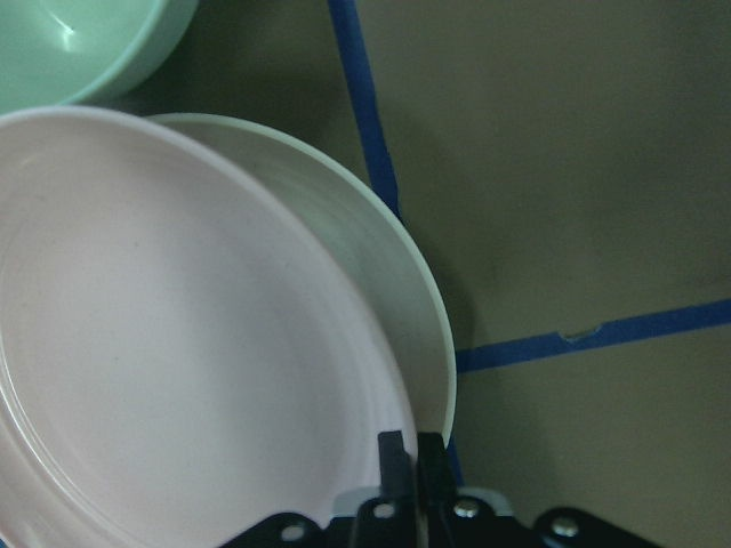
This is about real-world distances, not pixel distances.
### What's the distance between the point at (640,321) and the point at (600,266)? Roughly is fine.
27 millimetres.

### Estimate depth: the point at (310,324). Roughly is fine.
169 millimetres.

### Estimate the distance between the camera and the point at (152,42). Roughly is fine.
170 millimetres.

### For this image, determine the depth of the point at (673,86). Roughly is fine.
190 millimetres.

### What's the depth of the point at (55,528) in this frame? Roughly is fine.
213 millimetres.

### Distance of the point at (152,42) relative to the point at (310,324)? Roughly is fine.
104 millimetres.

